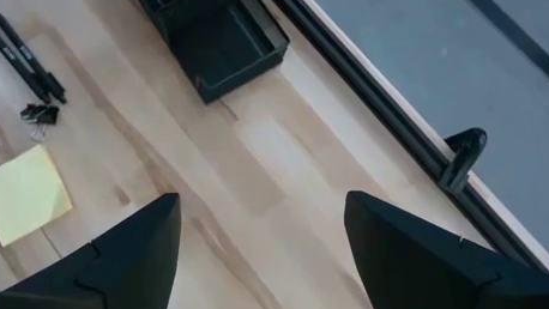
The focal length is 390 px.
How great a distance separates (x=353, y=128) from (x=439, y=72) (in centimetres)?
114.0

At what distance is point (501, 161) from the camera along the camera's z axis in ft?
4.577

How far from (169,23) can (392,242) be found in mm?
401

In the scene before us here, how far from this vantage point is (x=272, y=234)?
0.406 m

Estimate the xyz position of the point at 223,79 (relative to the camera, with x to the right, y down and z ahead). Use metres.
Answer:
(-0.057, -0.083, 0.432)

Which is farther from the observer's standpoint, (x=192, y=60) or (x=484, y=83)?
(x=484, y=83)

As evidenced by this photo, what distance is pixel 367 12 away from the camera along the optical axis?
145.4cm

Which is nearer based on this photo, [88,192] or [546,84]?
[88,192]

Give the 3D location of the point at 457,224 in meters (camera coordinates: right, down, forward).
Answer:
(0.193, 0.074, 0.437)

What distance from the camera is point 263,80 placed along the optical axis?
446mm

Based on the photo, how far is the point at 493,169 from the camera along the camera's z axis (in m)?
1.383

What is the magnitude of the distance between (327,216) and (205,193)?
130mm

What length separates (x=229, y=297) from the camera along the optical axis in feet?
1.264

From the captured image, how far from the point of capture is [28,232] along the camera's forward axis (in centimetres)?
36.9

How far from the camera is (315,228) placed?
0.414 m

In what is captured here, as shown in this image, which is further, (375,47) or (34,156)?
(375,47)

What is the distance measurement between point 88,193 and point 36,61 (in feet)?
0.524

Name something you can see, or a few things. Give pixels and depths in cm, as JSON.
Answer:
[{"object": "small clip", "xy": [38, 113], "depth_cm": 39.1}]
